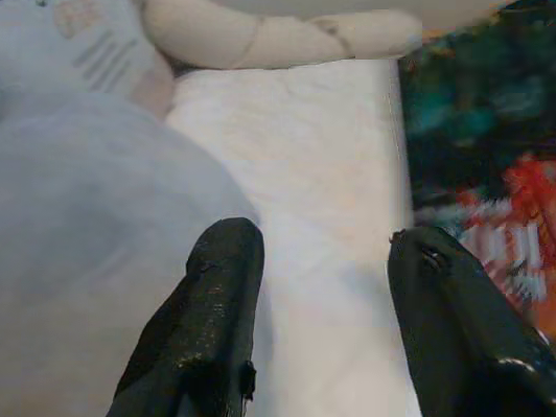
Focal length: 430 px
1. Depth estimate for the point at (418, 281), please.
around 82 millimeters
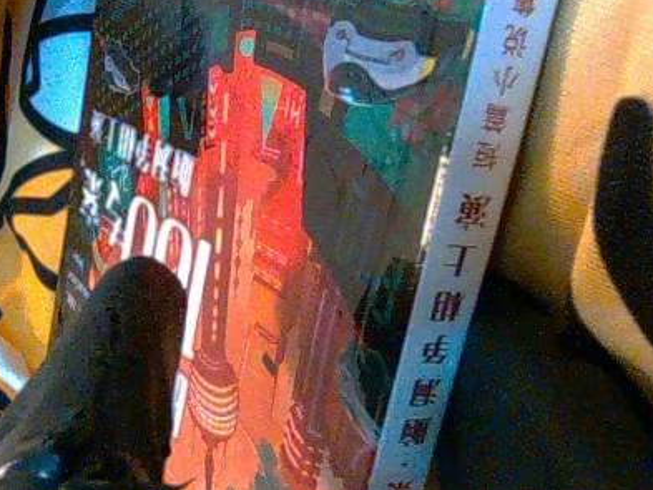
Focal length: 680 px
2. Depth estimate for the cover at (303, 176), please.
around 102 millimeters
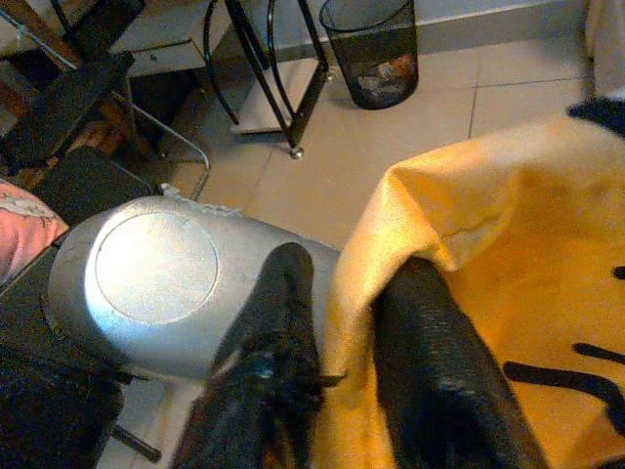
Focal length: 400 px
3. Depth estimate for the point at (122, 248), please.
around 177 millimeters
